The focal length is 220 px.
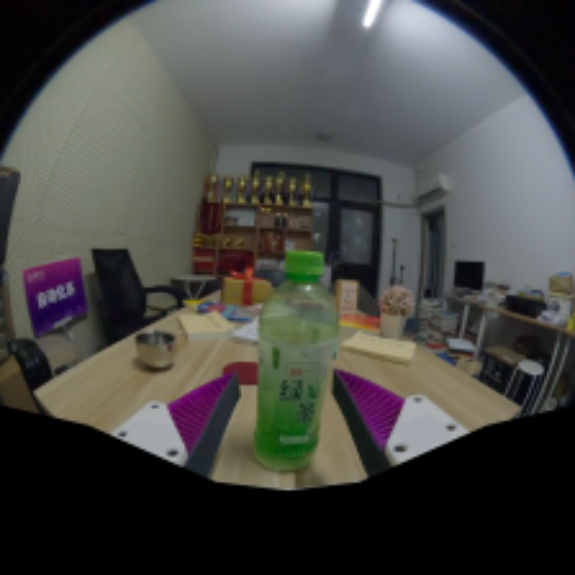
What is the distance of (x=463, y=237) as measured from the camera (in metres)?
2.20

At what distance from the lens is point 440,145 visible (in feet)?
7.47

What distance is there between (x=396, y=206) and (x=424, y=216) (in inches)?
22.77

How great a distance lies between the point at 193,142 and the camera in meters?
2.40

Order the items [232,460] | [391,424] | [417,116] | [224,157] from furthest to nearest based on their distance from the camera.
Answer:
[224,157]
[417,116]
[232,460]
[391,424]

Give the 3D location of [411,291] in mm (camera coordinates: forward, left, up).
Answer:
(3643, -2234, -92)

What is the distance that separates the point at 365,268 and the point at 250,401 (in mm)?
3623

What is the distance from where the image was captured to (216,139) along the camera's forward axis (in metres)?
3.08

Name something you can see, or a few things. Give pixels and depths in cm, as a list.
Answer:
- green-capped plastic bottle (299,360): 13.0 cm
- table (116,381): 25.9 cm

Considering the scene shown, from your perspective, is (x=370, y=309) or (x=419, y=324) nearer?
(x=419, y=324)

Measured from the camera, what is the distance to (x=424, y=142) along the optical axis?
2383 millimetres

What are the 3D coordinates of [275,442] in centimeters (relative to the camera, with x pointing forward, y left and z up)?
(14.7, 1.0, -12.6)

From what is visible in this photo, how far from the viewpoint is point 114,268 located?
45.13 inches

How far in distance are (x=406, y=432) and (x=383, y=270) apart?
388.2 cm

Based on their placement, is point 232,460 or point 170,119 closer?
point 232,460

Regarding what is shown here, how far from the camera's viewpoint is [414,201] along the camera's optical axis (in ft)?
11.46

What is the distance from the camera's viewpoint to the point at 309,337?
12.9cm

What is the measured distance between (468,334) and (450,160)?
8.035ft
